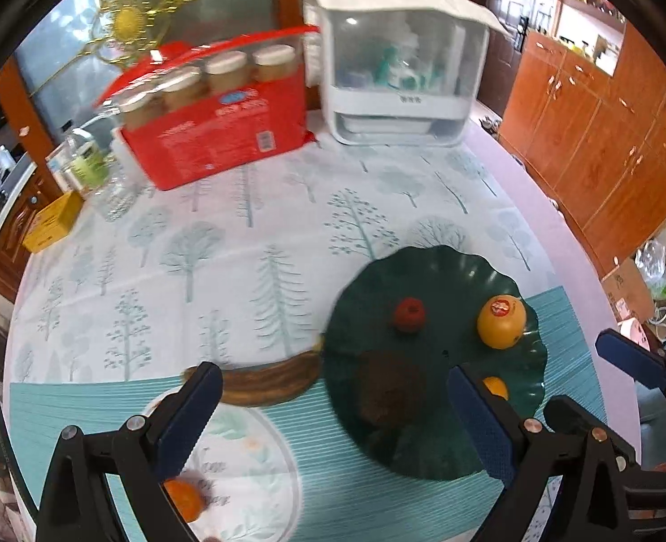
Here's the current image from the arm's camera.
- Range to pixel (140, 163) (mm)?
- I'd say 338 mm.
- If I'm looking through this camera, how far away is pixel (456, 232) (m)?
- Roughly 0.342 m from the viewpoint.
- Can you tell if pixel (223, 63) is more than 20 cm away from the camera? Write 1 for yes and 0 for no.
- 1
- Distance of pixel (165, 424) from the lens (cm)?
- I'd estimate 6.2 cm.
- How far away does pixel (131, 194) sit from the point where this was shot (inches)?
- Looks like 15.9 in.
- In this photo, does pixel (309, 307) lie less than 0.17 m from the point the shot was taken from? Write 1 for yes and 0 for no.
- 0
